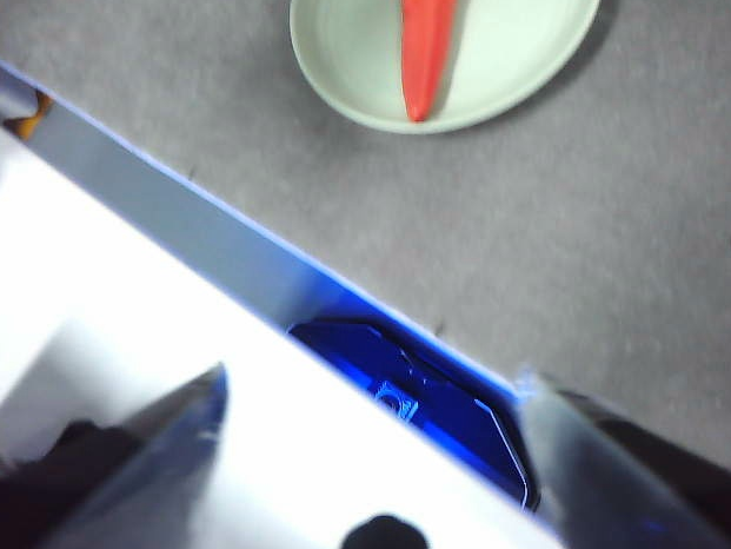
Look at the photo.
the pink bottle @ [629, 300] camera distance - pink bottle not visible
farther object (the plate @ [343, 65] | the spot at [562, 189]) - the plate @ [343, 65]
sensor-to-spot at [227, 70] distance - 40.0 centimetres
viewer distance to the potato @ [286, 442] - potato not visible
sensor-to-spot at [699, 371] distance - 27.0 centimetres
